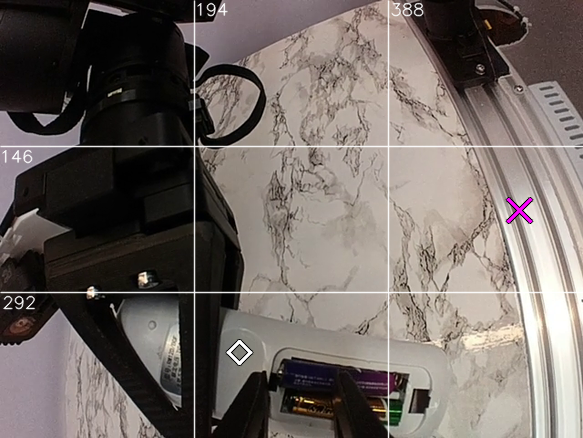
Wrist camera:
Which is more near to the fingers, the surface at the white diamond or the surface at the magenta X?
surface at the white diamond
